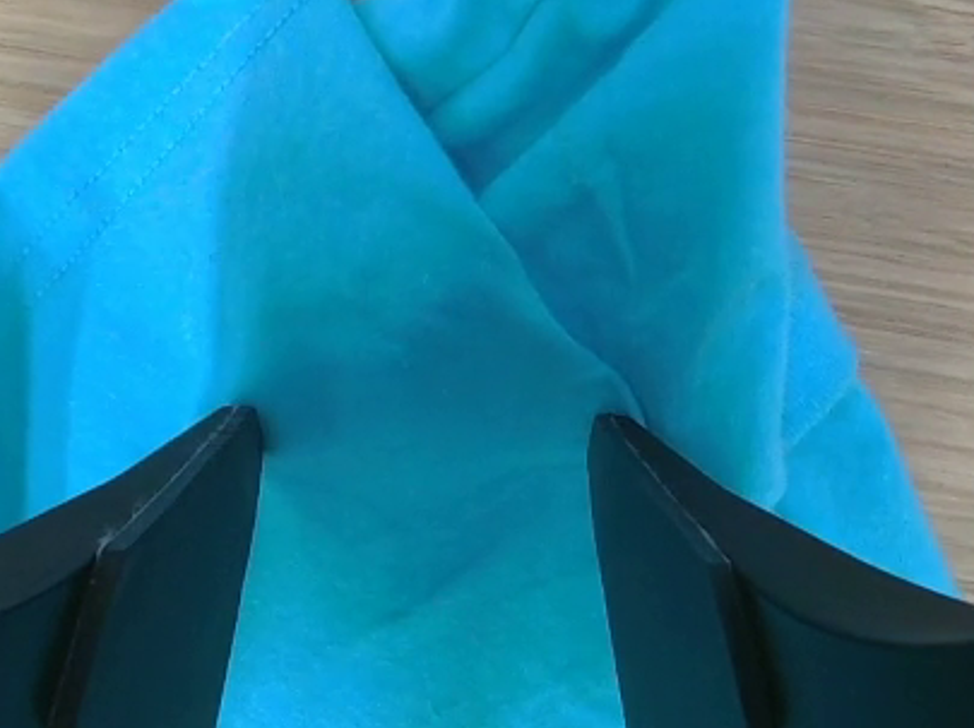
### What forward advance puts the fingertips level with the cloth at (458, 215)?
~23 millimeters

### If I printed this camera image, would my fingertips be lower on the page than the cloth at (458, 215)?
yes

